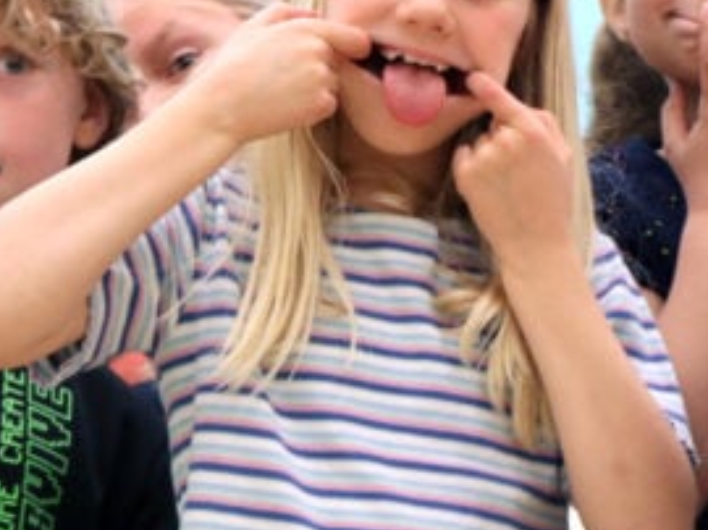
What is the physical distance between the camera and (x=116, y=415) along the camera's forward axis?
236cm

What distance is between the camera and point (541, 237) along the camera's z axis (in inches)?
77.4

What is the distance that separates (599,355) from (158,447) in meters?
0.61

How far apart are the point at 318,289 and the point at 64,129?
0.43 metres

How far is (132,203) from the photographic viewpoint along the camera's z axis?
185cm

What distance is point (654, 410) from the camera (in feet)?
6.36

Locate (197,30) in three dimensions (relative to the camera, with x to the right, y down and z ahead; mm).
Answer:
(-187, -282, 2802)

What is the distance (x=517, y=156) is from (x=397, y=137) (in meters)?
0.12

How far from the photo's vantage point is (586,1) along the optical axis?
4595 millimetres

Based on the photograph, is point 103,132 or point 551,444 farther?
point 103,132

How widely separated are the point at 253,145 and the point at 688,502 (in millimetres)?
499

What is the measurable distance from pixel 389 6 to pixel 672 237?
452mm

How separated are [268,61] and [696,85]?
2.08 ft

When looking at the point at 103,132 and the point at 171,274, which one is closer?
the point at 171,274

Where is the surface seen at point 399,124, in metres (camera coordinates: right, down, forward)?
(0.04, -0.12, 2.03)

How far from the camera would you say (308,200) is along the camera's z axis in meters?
2.02

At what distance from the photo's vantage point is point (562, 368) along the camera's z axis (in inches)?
75.7

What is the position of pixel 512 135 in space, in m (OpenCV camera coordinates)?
(0.14, -0.11, 1.98)

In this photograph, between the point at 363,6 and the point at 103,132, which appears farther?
the point at 103,132

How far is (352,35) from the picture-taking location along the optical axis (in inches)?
77.6

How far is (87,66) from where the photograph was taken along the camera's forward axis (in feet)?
7.62
